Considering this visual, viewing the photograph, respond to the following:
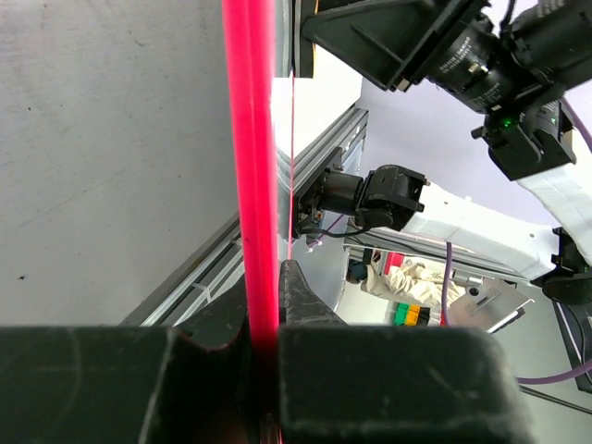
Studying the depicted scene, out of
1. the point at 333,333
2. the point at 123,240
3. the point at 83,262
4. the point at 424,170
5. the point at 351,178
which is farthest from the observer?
the point at 424,170

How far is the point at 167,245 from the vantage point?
258mm

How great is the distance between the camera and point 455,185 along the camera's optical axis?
0.79 metres

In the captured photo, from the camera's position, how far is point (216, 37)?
0.830 ft

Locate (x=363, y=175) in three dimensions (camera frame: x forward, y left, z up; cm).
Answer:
(85.9, -17.5, 11.8)

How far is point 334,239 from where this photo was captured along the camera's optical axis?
2.586ft

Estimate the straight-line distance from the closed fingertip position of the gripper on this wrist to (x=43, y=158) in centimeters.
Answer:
11.5

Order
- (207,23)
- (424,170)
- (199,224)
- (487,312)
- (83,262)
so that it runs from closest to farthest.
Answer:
(83,262), (207,23), (199,224), (424,170), (487,312)

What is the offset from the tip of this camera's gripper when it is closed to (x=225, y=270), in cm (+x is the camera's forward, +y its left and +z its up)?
(20.3, 5.7, -2.7)

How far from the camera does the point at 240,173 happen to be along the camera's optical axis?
0.06 m

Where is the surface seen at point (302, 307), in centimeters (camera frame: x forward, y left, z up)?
(9.2, -0.3, -2.1)

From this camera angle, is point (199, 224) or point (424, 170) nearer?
point (199, 224)

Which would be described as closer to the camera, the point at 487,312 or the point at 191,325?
the point at 191,325

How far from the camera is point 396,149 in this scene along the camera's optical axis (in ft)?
2.61

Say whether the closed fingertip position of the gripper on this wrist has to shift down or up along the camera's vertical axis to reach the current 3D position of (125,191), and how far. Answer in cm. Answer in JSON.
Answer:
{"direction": "up", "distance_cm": 3.7}

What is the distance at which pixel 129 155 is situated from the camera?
0.21m

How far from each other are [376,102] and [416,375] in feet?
2.60

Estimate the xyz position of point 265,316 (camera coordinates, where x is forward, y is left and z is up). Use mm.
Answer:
(75, 5, -19)

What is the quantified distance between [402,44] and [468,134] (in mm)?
522

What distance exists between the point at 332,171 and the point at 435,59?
298mm

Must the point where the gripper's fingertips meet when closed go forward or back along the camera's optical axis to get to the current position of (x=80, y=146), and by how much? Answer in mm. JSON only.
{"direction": "forward", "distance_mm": 26}

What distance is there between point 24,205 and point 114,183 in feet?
0.16

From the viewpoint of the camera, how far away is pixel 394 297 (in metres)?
1.92

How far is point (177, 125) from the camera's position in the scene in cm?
23.8

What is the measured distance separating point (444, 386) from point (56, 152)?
0.613 feet

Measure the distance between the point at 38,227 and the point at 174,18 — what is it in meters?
0.14

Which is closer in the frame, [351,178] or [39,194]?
[39,194]
